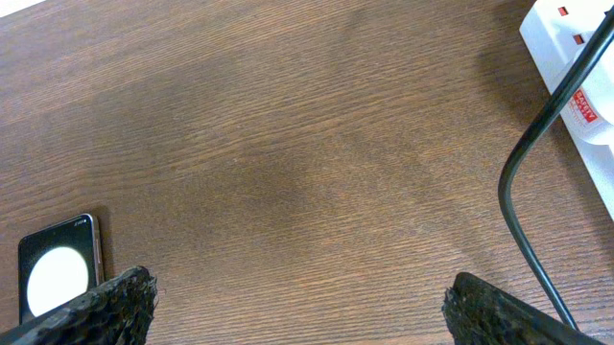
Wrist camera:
Looking at the front of a transparency of this image, is the white adapter @ <561, 22> on the right or left of the black phone @ <60, 253>? right
If the black phone @ <60, 253> were knocked directly away from the white adapter @ <561, 22>, would it slide toward the left or right edge of the picture? left
